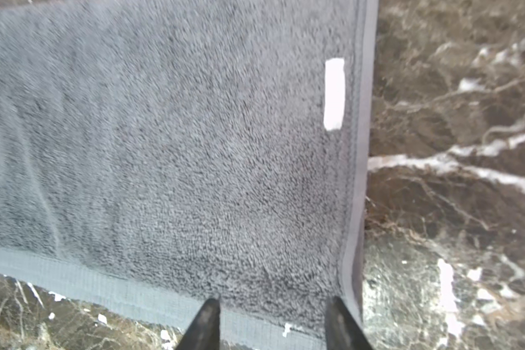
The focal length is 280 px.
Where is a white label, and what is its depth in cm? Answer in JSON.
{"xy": [335, 65], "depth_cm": 16.2}
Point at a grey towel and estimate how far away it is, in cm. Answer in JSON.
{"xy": [144, 176], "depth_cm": 18.4}
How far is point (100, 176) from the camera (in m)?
0.20
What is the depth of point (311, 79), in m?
0.17
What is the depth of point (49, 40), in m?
0.24
